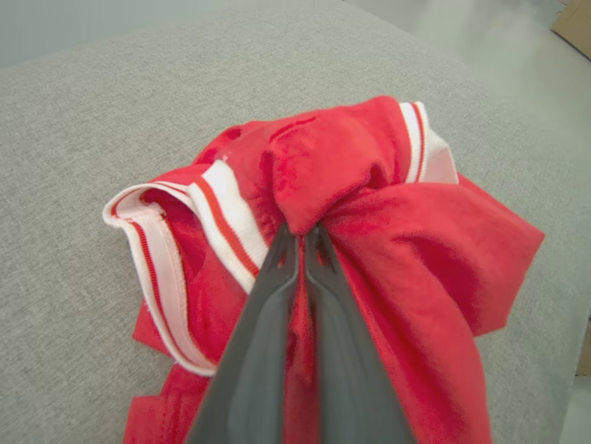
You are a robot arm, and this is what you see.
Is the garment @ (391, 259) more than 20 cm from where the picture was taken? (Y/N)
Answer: N
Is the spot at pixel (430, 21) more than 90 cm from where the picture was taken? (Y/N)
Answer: Y
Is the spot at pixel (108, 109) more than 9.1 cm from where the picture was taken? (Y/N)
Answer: Y
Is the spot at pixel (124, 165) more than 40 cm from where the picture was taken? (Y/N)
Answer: N
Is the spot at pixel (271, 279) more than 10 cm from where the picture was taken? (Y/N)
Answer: N
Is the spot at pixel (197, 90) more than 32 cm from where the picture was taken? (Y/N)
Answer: N
